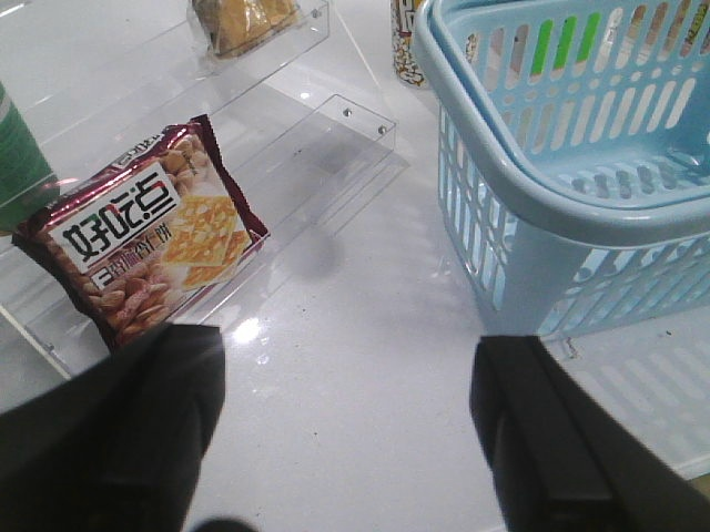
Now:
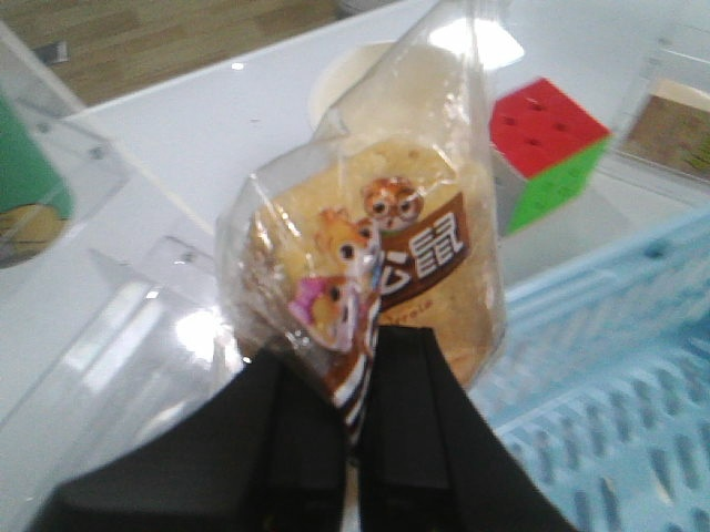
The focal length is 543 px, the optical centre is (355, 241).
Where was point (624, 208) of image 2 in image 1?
hidden
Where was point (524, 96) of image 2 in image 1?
out of view
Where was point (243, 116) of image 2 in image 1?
out of view
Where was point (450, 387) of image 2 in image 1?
on the gripper
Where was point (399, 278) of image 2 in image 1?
out of view
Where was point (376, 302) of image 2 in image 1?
out of view
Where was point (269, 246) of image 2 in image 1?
out of view
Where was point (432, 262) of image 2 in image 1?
out of view
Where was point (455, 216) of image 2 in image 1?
out of view
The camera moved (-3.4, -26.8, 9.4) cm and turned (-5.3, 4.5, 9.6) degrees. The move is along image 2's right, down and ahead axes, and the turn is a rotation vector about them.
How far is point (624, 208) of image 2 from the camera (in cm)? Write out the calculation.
Same point in image 1: hidden, so can't triangulate
Depth ≈ 51.9 cm
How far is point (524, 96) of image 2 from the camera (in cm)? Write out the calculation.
Same point in image 1: out of view, so can't triangulate
Depth ≈ 48.3 cm
